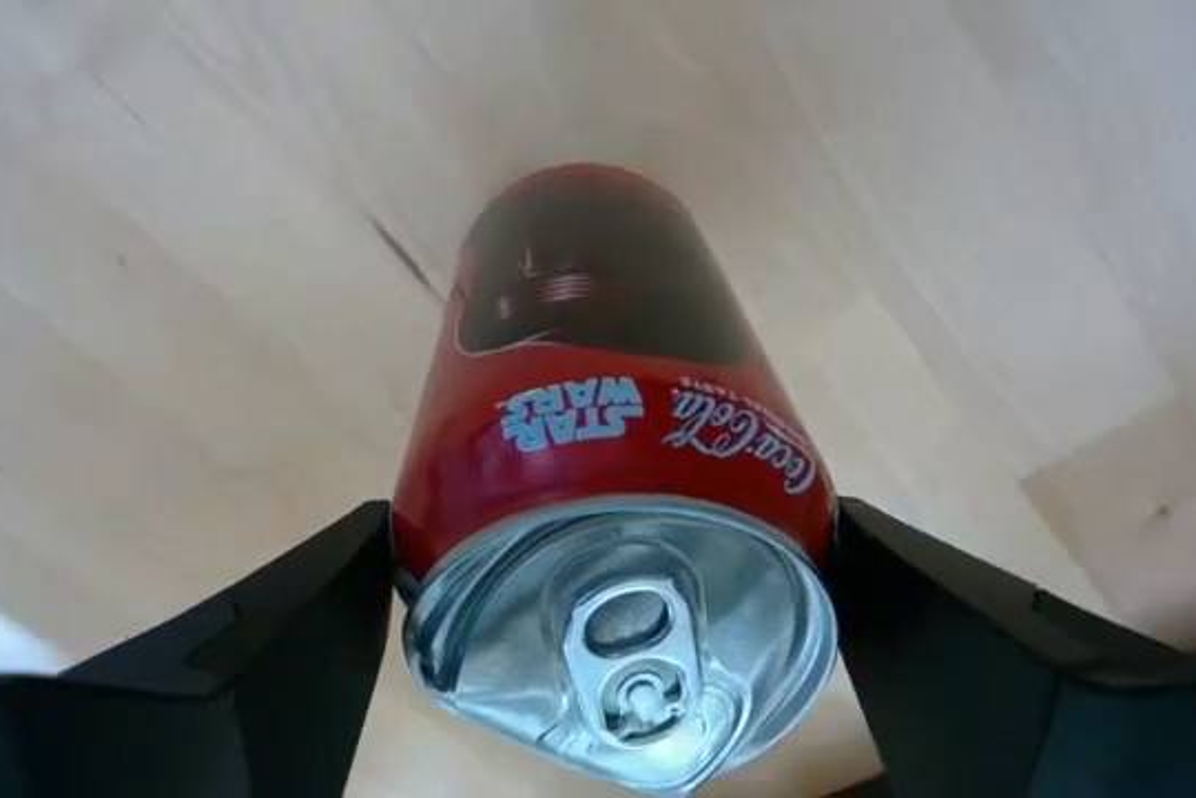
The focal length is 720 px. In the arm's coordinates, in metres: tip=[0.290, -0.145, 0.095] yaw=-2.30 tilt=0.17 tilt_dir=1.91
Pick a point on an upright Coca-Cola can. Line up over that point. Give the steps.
Upright Coca-Cola can: pixel (610, 444)
Where the gripper would land: (590, 531)
Offset right in the picture ≈ 0.001 m
Offset up in the picture ≈ 0.025 m
Picture right, in the arm's axes = (cos(yaw), sin(yaw)) = (cos(-2.30), sin(-2.30)) = (-0.666, -0.746)
Picture up, in the arm's axes = (-sin(yaw), cos(yaw)) = (0.746, -0.666)
Move = offset right * picture right + offset up * picture up = 0.001 * (-0.666, -0.746) + 0.025 * (0.746, -0.666) = (0.018, -0.017) m
Target = tip + move = (0.290, -0.145) + (0.018, -0.017) = (0.308, -0.162) m
Distance to move = sqrt(0.018^2 + (-0.017)^2) = 0.025 m
Lined up before the move (within 0.02 m)? 0.025 >= 0.02, so no
